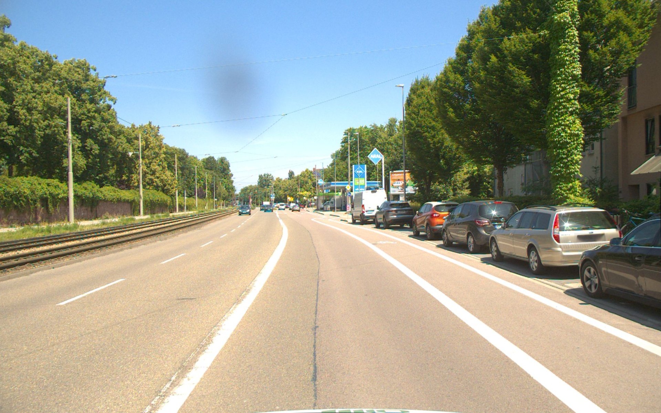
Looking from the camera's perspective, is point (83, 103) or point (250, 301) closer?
point (250, 301)

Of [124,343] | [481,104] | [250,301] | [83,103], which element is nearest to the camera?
[124,343]

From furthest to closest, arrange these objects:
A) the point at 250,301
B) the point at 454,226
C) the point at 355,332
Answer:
the point at 454,226 > the point at 250,301 > the point at 355,332

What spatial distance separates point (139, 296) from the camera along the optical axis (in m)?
9.32

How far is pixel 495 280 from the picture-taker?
1193 centimetres

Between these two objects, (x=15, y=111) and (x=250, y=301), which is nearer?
(x=250, y=301)

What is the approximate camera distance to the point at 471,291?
1017cm

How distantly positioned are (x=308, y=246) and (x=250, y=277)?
8.44 meters

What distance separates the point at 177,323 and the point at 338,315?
2140mm

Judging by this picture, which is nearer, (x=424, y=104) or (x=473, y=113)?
(x=473, y=113)

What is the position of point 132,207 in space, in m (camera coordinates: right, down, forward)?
(-25.79, 0.57, 70.53)

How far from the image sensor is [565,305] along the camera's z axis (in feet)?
29.9

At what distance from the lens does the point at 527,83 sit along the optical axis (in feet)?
67.0

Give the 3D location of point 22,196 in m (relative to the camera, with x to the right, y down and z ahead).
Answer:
(-21.61, -0.44, 38.30)

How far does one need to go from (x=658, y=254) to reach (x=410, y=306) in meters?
3.60

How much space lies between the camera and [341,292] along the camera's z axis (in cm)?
969

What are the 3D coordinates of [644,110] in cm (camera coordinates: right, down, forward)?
(1334, -383, 2402)

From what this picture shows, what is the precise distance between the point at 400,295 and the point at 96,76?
205 feet

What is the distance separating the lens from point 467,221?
18.1 m

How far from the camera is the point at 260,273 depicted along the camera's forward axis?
12.2m

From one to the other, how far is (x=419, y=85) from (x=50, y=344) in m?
39.7

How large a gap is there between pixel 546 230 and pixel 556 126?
346 inches

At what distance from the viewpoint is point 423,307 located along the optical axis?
8492 millimetres
